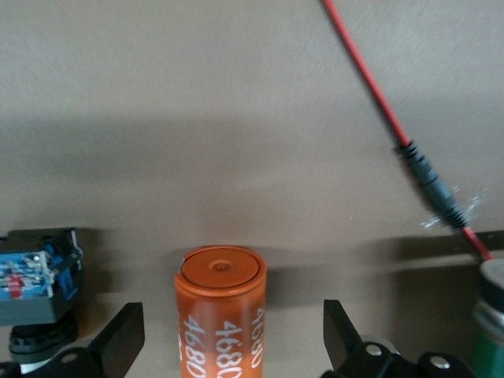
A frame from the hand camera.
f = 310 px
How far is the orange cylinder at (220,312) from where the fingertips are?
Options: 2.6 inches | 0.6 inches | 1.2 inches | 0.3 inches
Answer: 1.2 inches
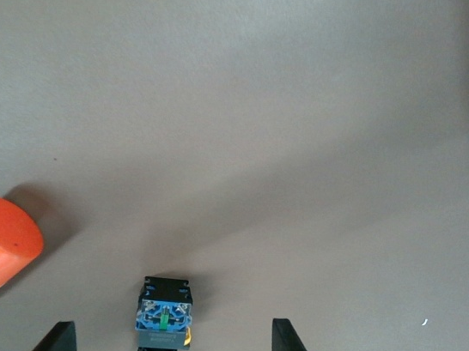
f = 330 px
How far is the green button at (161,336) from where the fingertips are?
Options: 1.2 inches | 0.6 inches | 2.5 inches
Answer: 2.5 inches
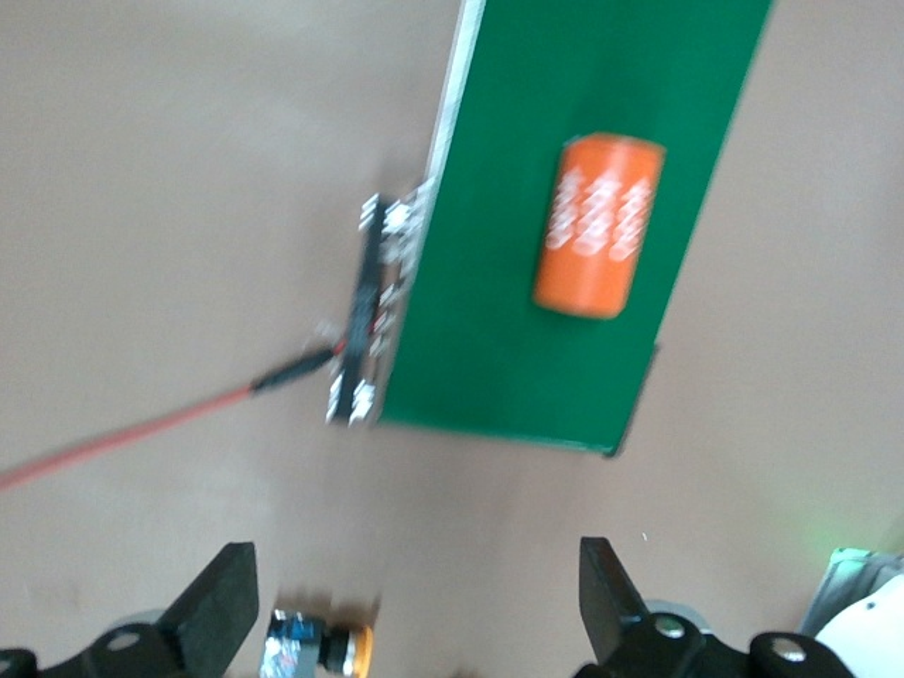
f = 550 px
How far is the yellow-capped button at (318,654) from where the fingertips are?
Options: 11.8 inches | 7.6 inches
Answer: 11.8 inches
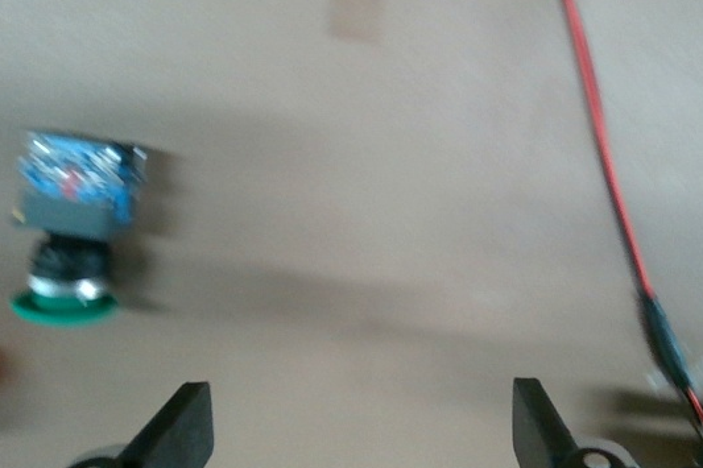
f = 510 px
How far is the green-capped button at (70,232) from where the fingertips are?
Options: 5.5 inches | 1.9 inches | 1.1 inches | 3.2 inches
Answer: 5.5 inches
